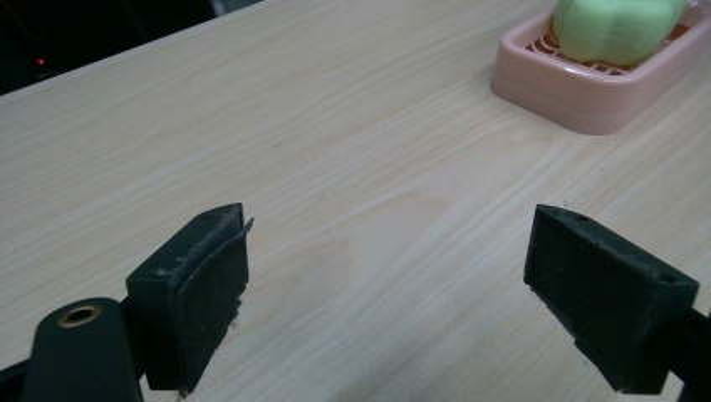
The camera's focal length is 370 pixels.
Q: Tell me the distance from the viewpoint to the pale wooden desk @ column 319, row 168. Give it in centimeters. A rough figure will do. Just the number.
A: 22
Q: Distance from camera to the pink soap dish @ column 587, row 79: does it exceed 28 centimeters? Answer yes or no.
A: no
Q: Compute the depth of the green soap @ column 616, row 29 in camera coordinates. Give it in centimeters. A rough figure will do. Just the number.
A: 20
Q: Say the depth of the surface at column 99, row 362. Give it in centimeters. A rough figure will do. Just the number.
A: 5
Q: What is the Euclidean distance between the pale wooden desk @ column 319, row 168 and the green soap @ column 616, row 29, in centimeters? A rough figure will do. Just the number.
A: 18
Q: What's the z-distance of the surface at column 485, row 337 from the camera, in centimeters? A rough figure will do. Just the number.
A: 14
